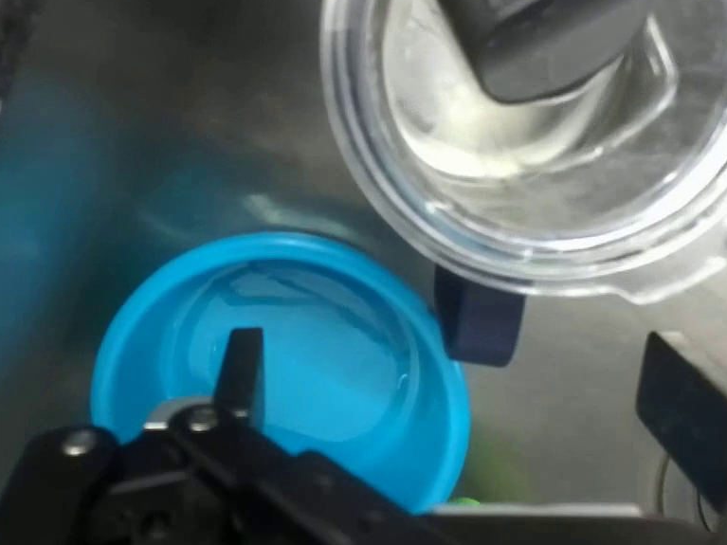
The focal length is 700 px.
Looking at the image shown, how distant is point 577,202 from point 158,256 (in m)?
0.160

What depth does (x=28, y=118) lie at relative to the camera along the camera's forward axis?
4.80 inches

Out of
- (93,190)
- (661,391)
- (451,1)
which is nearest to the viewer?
(451,1)

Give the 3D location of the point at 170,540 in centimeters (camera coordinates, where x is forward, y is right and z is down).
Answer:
(11.4, -3.2, 4.4)

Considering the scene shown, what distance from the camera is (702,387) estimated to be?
0.457 feet

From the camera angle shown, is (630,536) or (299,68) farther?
(299,68)

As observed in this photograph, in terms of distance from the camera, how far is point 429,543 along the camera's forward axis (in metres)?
0.079

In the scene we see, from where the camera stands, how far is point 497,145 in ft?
0.783

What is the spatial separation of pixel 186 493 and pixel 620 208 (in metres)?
0.095

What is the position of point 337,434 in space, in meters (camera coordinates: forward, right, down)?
(0.262, -0.010, 0.061)

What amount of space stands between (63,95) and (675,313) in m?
0.212

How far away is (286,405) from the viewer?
26.0 cm

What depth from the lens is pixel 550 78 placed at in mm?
128

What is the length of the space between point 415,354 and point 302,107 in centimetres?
9.4

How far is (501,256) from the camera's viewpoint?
131 mm

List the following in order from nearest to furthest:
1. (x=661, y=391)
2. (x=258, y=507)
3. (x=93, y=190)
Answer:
(x=258, y=507) → (x=661, y=391) → (x=93, y=190)

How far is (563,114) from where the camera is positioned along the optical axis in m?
0.232

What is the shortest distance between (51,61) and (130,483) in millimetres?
74

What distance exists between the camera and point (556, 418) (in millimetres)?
265

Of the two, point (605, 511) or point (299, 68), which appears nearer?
point (605, 511)

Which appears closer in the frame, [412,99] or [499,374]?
[412,99]

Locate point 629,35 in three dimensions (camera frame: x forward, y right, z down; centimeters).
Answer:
(12.7, 4.7, -4.2)

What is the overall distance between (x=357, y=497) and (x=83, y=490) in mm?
38
